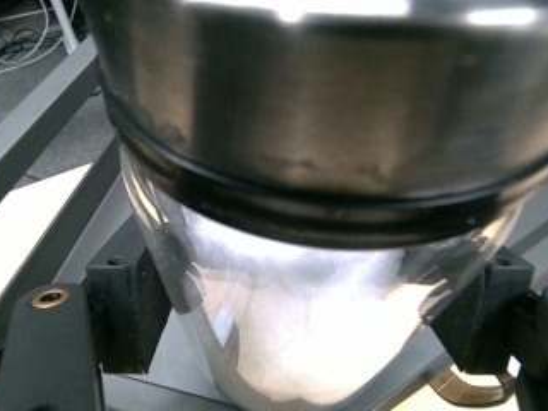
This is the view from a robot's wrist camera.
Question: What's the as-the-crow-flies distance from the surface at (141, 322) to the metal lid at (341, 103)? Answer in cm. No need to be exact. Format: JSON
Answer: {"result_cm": 6}

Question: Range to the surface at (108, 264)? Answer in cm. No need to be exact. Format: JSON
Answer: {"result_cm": 7}

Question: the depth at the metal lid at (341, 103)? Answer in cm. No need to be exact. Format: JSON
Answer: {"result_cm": 4}

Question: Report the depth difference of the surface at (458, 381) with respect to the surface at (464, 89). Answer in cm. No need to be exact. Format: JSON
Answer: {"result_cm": 22}

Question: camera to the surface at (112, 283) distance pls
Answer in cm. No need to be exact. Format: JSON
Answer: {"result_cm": 7}

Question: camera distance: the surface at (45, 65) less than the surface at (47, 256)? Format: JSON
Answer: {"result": false}

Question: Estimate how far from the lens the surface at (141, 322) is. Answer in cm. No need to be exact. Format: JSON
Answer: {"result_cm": 7}

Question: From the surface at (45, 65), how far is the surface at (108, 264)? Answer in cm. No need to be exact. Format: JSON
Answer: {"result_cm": 209}

